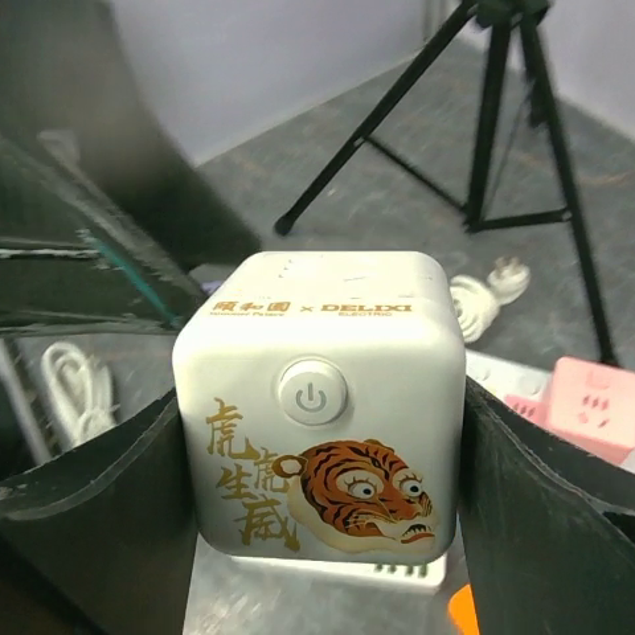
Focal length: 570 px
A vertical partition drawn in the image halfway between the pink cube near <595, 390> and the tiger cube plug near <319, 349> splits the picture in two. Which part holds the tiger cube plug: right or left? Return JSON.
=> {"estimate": "left"}
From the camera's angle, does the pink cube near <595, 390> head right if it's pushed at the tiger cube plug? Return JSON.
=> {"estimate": "no"}
